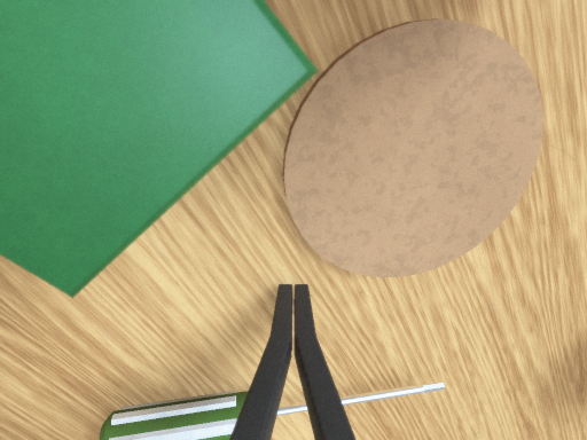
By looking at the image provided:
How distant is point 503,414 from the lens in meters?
0.211

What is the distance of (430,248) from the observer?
0.142 metres

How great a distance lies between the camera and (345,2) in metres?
0.103

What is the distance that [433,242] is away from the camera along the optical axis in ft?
0.463

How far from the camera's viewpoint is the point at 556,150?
0.135 m

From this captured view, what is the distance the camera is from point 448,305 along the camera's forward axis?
164mm

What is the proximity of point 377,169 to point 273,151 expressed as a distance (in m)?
0.035

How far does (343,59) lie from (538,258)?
121 mm

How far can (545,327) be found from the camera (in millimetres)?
180

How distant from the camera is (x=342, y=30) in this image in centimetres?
10.6

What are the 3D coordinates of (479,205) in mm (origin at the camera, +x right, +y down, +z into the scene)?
(68, -5, 136)

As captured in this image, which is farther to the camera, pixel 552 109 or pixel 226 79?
pixel 552 109

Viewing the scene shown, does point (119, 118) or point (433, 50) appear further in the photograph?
point (433, 50)

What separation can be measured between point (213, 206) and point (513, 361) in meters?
0.170

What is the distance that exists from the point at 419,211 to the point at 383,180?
0.019m

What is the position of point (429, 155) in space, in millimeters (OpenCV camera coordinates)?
(45, -21, 124)

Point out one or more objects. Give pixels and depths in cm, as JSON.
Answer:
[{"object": "screwdriver", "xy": [211, 415], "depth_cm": 15.4}, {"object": "block", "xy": [124, 117], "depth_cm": 5.9}, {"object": "coaster", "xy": [412, 147], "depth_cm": 12.2}]

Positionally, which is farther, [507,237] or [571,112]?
[507,237]
